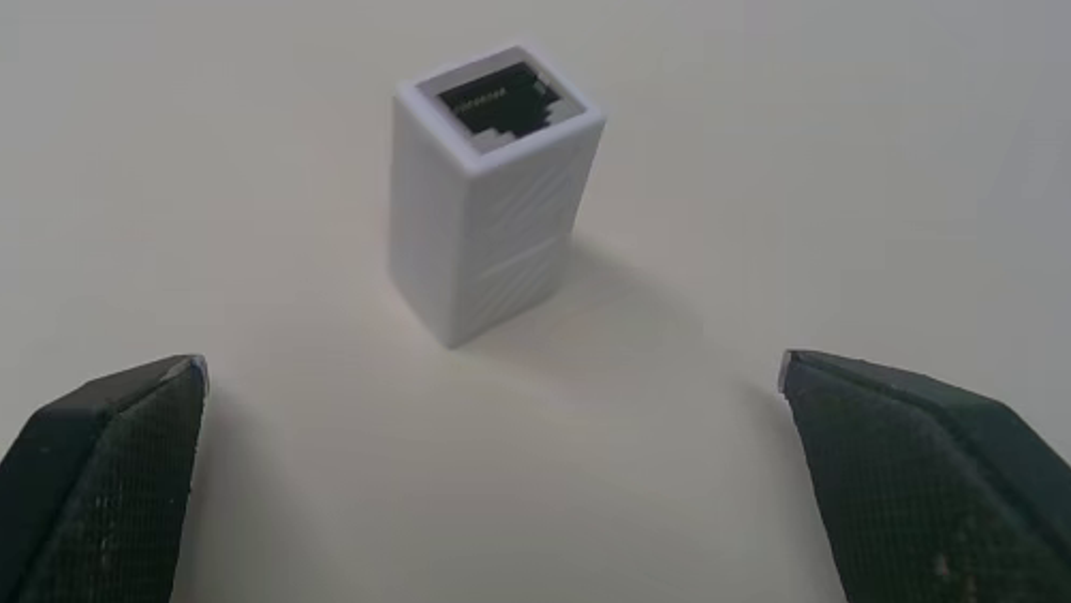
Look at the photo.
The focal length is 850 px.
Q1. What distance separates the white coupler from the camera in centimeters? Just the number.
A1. 9.2

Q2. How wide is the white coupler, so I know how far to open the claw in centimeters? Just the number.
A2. 2.4

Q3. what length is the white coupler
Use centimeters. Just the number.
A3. 3.8

